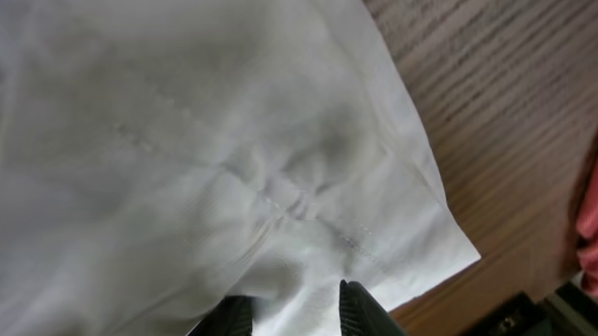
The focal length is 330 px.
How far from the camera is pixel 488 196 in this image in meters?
0.120

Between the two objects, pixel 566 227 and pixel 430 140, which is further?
pixel 566 227

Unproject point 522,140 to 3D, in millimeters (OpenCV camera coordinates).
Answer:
(72, -9, 106)

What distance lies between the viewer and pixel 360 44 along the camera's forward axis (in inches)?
2.53

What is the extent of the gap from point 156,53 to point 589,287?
11.98 inches

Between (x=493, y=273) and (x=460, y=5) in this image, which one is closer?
(x=460, y=5)

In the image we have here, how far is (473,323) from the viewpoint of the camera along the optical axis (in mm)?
219

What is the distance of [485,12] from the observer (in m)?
0.070

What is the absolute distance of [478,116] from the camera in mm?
90

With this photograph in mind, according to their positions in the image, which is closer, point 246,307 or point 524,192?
point 246,307

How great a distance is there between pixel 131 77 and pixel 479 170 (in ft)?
0.334

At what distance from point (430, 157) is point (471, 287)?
0.118 m

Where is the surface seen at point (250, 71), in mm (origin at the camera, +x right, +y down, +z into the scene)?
(-9, -18, 61)

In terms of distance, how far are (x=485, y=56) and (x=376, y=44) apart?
31 mm

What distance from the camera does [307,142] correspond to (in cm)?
7.4

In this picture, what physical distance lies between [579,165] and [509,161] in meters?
0.050

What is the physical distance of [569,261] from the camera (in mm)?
220

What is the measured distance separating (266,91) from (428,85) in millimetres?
38

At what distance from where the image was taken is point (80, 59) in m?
0.049

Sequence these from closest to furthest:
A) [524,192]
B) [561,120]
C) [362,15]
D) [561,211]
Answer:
1. [362,15]
2. [561,120]
3. [524,192]
4. [561,211]

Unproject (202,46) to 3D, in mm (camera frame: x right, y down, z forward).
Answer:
(-16, -20, 55)

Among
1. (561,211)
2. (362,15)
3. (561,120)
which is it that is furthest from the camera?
(561,211)

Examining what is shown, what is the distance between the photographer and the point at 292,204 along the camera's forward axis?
3.21 inches
